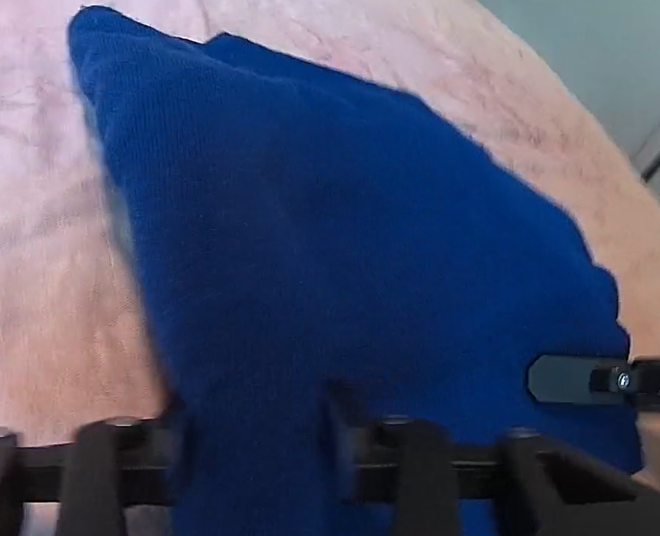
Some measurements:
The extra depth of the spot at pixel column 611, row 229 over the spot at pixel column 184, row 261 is 286 mm.
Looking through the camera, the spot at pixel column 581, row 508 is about 71 mm away.
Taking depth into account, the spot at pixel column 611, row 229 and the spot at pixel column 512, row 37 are 417 mm apart.
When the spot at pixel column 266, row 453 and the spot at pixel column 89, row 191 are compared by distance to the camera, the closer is the spot at pixel column 266, row 453.
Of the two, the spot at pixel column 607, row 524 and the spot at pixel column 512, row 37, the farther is the spot at pixel column 512, row 37.
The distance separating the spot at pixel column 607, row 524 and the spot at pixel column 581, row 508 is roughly 6 mm.
